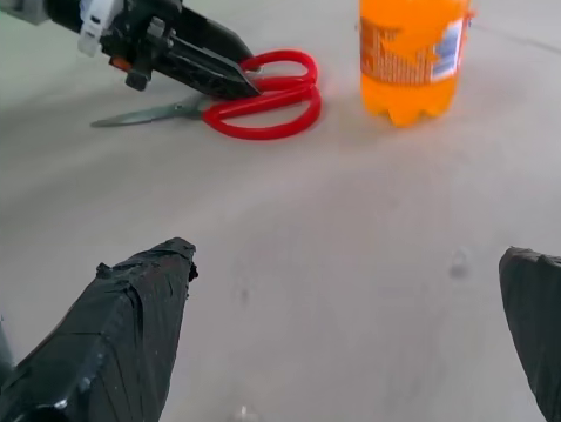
Depth-wise, of the spot at [543, 305] and the spot at [546, 73], the nearer is the spot at [543, 305].
The direct distance between the spot at [171, 334] and the spot at [80, 134] works out to 10.9 inches.
From where the picture was taken, the spot at [80, 134] is about 12.9 inches away.
The scene depth at the spot at [171, 334] is 3.5 inches.
